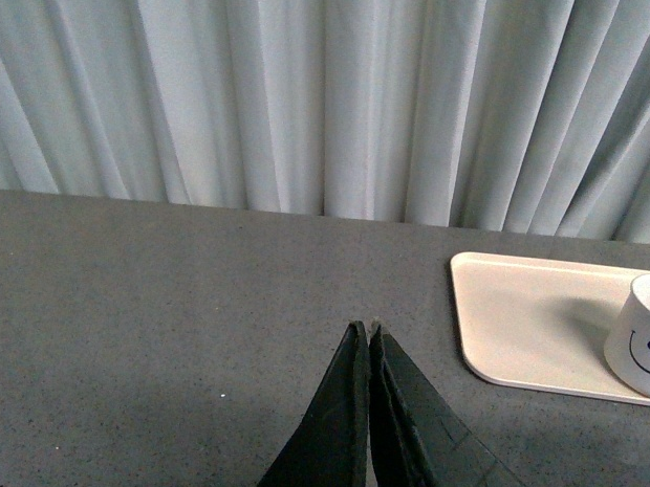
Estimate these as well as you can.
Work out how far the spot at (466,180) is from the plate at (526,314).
9.5 inches
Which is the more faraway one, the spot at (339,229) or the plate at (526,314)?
the spot at (339,229)
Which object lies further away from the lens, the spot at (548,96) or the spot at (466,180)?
the spot at (466,180)
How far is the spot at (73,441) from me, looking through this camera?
13.1 inches
